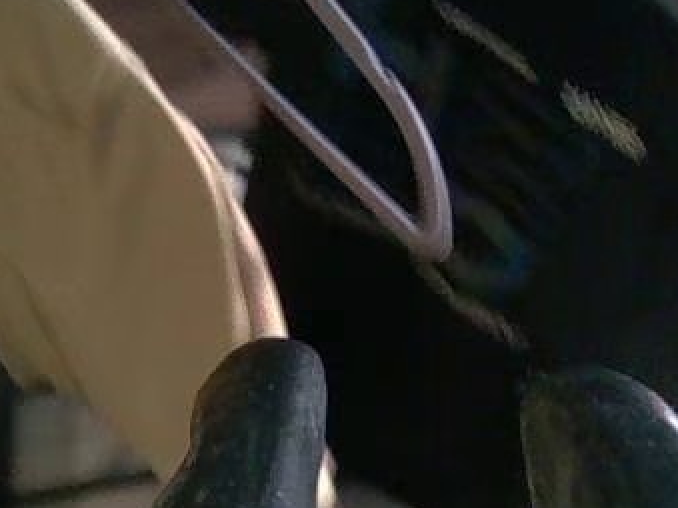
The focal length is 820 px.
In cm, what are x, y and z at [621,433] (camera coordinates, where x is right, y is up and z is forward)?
(2.7, -1.7, 7.7)

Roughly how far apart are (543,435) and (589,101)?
387mm

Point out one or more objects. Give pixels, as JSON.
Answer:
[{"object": "beige shirt", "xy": [5, 171]}, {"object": "thin hanger", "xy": [423, 187]}]

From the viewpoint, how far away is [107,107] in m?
0.361

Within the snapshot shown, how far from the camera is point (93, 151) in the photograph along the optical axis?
388 mm

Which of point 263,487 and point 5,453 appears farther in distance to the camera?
point 5,453

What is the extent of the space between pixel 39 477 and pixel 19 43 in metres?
0.673

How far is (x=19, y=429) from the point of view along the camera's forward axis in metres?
0.945

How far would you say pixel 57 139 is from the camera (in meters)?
0.401

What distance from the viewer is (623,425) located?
3.07 inches

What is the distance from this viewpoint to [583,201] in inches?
18.75

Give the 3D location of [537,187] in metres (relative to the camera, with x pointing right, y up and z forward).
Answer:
(0.121, 0.040, 0.498)

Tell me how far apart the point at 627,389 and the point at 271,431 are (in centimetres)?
4.1

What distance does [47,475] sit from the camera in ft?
2.991

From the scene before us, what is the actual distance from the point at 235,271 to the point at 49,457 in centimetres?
63.8

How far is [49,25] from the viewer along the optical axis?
34.9 centimetres
